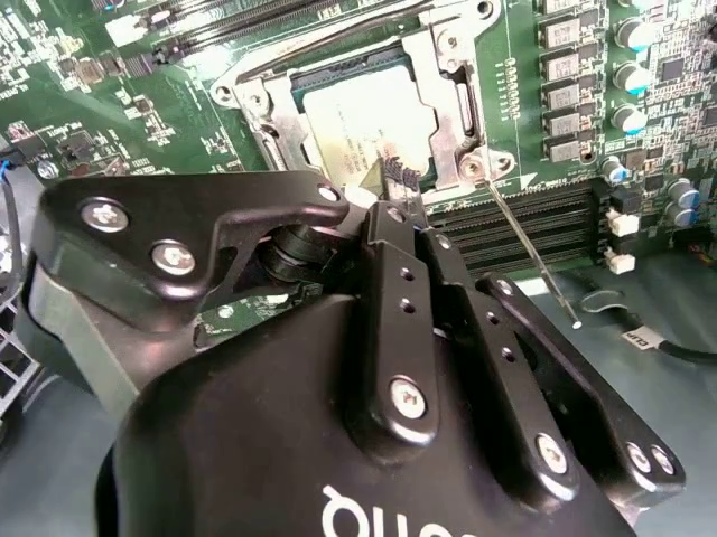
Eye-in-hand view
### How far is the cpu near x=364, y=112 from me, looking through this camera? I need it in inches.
6.3 inches

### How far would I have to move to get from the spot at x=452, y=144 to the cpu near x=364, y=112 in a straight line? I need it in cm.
3.5 centimetres

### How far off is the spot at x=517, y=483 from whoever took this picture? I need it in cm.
6.9 centimetres

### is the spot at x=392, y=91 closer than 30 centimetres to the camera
yes

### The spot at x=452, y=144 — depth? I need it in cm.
16.6 centimetres

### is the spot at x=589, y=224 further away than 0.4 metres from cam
no

